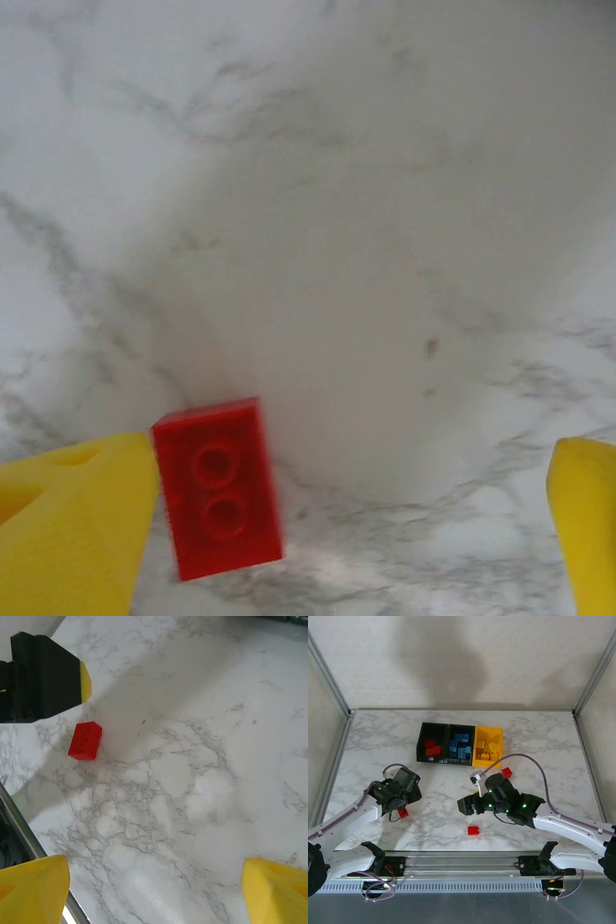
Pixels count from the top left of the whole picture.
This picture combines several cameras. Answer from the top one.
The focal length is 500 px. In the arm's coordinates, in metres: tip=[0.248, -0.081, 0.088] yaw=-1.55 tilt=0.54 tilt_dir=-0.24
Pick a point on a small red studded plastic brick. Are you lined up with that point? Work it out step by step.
Small red studded plastic brick: pixel (217, 504)
Going straight down, the gripper lands at: (319, 390)
Offset right in the image ≈ -0.033 m
Offset up in the image ≈ -0.031 m
Image right, in the arm's axes = (cos(yaw), sin(yaw)) = (cos(-1.55), sin(-1.55)) = (0.021, -1.000)
Image up, in the arm's axes = (-sin(yaw), cos(yaw)) = (1.000, 0.021)
Move = offset right · image right + offset up · image up = -0.033 · (0.021, -1.000) + (-0.031) · (1.000, 0.021) = (-0.032, 0.032) m
Target = tip + move = (0.248, -0.081) + (-0.032, 0.032) = (0.216, -0.049) m
Length of the move = √((-0.032)² + 0.032²) = 0.045 m
Lined up (within 0.02 m)? 0.045 ≥ 0.02, so no
